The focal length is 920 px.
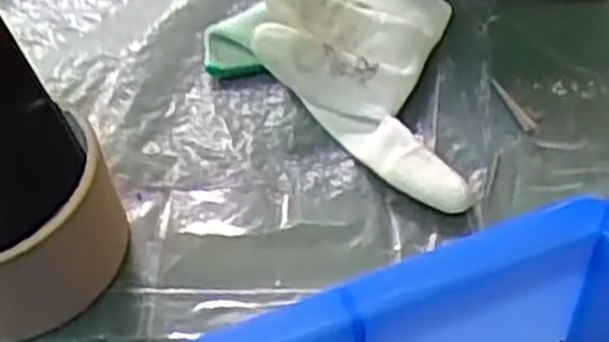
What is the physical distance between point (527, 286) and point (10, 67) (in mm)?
195

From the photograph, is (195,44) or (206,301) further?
(195,44)

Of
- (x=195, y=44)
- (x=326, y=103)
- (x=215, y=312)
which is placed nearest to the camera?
(x=215, y=312)

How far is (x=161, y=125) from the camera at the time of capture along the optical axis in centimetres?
40.1

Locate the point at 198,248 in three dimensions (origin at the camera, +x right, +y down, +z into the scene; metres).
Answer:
(-0.040, 0.030, 0.356)

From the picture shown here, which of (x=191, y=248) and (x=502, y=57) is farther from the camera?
(x=502, y=57)

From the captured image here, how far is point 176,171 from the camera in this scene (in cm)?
38.3

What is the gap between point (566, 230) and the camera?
0.838ft

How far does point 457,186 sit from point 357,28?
0.298ft

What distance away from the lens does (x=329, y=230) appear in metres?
0.36

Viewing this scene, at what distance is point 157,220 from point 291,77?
82 mm

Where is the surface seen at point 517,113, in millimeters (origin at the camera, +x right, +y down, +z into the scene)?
(91, -24, 387)

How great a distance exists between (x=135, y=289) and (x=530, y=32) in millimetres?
214

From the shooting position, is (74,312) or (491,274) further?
(74,312)

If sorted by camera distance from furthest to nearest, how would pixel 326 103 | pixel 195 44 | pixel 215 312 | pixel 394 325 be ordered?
pixel 195 44 → pixel 326 103 → pixel 215 312 → pixel 394 325

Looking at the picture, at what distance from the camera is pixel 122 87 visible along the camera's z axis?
411mm

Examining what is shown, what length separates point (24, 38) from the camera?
0.46 meters

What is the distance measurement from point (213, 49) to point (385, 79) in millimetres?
83

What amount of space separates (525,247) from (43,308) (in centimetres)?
17.6

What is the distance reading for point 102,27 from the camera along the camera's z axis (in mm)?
446

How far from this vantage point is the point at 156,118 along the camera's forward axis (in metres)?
0.40

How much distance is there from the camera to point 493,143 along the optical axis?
0.38 m

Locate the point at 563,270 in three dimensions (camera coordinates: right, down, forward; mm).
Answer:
(75, 29, 263)
